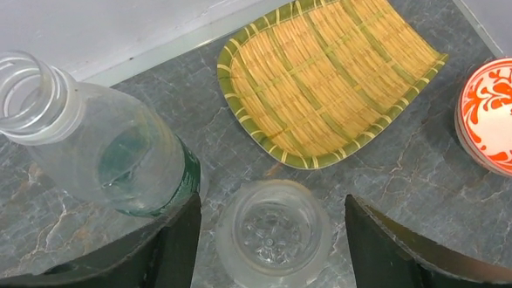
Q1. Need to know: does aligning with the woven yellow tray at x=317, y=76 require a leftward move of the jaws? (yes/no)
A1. No

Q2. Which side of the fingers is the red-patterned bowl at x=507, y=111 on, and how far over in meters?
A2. Right: 0.236 m

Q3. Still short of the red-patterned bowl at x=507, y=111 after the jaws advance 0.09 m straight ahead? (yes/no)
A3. Yes

